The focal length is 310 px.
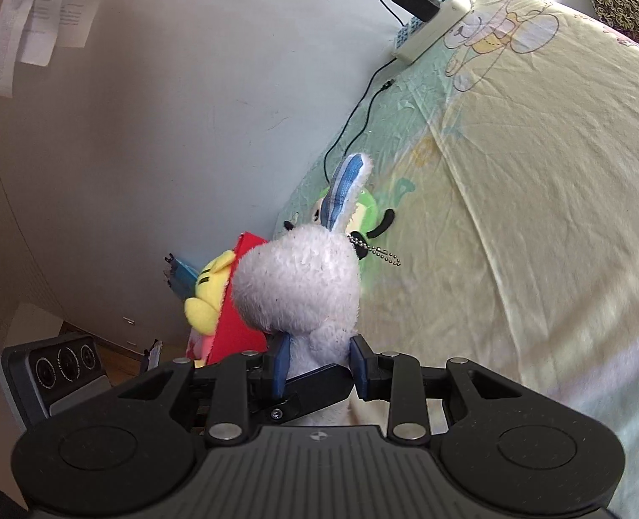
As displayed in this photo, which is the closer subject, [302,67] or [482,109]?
[482,109]

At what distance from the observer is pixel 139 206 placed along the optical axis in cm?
90.8

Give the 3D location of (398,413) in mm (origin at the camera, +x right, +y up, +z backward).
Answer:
(18, -34, -62)

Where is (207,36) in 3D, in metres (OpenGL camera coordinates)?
(-0.228, 0.456, -0.490)

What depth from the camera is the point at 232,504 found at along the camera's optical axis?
3.6 centimetres

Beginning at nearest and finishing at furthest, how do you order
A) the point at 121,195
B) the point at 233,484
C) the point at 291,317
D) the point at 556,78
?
1. the point at 233,484
2. the point at 291,317
3. the point at 556,78
4. the point at 121,195

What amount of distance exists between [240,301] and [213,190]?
2.529ft

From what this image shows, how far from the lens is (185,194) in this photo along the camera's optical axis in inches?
33.83

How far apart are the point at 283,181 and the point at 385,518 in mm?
807

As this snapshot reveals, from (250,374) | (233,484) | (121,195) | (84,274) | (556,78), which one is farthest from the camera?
(84,274)

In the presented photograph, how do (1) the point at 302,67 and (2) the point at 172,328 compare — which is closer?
(1) the point at 302,67

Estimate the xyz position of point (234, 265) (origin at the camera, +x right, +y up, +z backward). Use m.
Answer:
(-0.091, -0.006, -0.327)

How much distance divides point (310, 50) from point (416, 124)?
1.085ft

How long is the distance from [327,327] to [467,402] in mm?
77

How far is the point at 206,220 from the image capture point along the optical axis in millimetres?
938

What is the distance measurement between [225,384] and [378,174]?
0.36 m

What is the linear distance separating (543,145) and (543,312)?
11.8cm

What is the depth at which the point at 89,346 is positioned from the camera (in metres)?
0.17

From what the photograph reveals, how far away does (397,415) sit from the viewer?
2.43 inches

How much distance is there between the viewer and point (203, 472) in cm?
4.3

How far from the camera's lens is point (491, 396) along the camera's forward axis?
70 mm

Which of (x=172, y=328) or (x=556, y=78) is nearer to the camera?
(x=556, y=78)

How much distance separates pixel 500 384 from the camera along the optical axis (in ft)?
0.23
